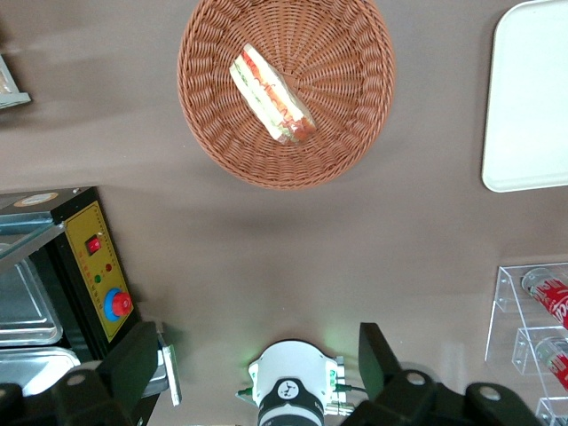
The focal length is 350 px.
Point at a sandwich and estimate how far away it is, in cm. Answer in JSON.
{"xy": [271, 93], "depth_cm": 43.0}
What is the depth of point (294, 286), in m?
0.66
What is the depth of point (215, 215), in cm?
60.8
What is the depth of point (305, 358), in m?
0.67
